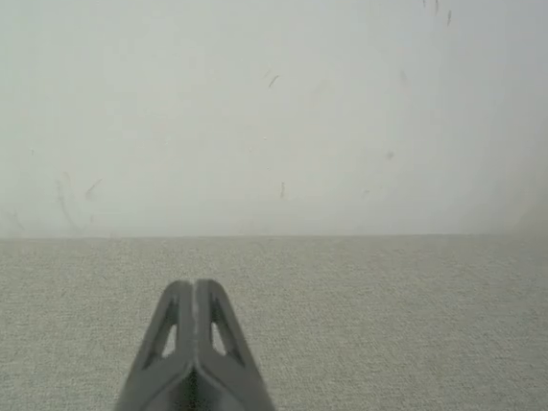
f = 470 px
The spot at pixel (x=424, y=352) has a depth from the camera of 31.4 centimeters.
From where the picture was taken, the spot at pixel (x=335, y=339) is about 31.6 centimeters away.
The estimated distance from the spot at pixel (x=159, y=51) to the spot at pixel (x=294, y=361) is 35.0 centimeters.
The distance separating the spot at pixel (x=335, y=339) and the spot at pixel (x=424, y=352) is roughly 5.6 centimeters.
